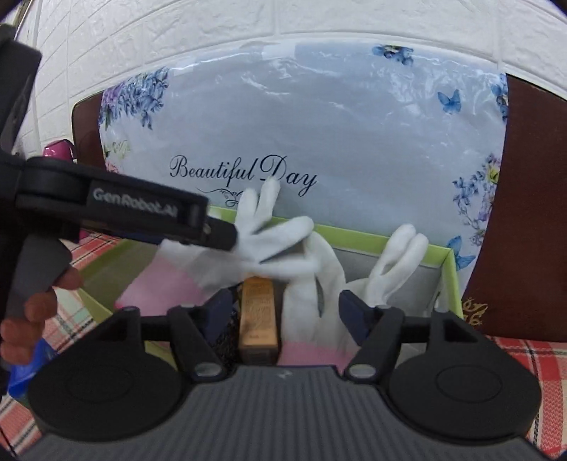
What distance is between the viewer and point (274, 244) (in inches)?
8.06

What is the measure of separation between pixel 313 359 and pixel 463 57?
0.245 meters

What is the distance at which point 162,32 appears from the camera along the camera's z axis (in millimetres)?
232

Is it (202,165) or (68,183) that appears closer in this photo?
(68,183)

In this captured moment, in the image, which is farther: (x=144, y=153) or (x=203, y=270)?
(x=144, y=153)

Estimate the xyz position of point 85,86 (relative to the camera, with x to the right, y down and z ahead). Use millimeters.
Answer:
(-363, -263, 328)

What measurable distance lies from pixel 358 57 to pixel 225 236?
16.2 centimetres

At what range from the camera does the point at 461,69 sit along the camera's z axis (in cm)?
13.3

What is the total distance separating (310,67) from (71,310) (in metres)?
0.372

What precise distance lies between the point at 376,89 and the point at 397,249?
0.119 metres

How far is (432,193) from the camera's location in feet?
0.600

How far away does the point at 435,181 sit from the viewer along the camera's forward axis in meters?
0.178

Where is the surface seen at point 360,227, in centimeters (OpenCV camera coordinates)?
(6.6, -0.2, 22.1)

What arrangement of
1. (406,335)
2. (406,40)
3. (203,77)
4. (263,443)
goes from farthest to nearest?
(203,77) > (406,40) > (406,335) > (263,443)

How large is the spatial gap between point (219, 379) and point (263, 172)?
0.664 ft

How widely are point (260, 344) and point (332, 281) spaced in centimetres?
7.7

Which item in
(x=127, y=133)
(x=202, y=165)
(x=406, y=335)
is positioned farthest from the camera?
(x=127, y=133)

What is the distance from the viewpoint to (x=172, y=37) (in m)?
0.232

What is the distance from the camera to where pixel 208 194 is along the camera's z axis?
276 mm

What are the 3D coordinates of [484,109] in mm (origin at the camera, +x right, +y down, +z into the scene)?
(149, -89, 137)

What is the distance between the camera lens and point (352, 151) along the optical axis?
0.197 meters

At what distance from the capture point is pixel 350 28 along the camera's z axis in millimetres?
170

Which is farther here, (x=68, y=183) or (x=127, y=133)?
(x=127, y=133)
